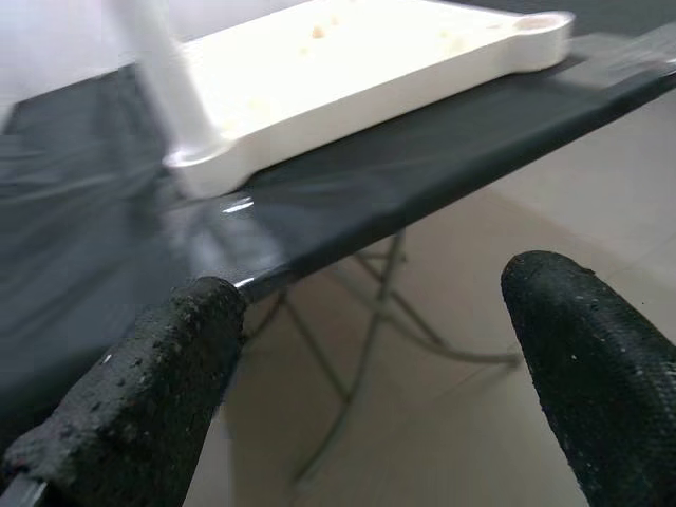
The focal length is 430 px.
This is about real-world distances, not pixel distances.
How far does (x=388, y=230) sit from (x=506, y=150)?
4.23 inches

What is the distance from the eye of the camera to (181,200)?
1.209ft

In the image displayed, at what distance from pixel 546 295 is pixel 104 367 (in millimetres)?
78

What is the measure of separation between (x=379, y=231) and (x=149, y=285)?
0.517 feet

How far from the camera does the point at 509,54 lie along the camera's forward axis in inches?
15.36

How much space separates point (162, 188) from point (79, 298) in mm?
138

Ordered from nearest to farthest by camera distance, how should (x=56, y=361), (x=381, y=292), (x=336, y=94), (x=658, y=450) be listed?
(x=658, y=450) < (x=56, y=361) < (x=336, y=94) < (x=381, y=292)

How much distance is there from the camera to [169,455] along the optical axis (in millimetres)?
67

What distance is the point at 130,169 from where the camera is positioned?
45.3 centimetres

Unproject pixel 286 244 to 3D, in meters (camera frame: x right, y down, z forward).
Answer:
(-0.035, -0.007, 0.286)

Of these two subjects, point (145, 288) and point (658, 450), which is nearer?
point (658, 450)

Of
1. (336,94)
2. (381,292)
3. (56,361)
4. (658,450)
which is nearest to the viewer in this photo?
(658,450)

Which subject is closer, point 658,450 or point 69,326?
point 658,450

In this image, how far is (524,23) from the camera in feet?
1.328

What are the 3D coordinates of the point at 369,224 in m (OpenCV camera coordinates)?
(0.020, -0.020, 0.285)

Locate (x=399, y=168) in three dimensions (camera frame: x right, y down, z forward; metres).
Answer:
(0.046, -0.065, 0.325)

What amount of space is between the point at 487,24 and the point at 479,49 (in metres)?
0.068

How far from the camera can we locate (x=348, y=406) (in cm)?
86.6

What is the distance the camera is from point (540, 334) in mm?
84

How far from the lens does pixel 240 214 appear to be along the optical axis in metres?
0.327

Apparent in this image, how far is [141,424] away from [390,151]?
0.315 metres

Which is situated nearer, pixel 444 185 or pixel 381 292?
pixel 444 185

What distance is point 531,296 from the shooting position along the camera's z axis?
88 mm
